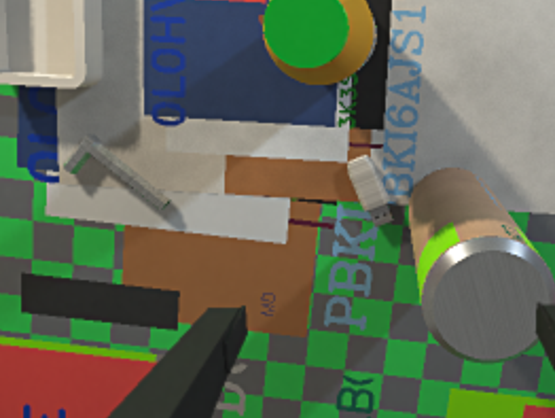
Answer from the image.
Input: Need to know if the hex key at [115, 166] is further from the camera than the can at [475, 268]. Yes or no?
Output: yes
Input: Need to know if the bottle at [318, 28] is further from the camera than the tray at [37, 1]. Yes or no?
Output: no
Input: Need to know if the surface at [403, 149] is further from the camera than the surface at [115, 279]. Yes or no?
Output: no
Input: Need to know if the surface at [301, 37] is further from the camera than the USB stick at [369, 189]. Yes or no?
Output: no
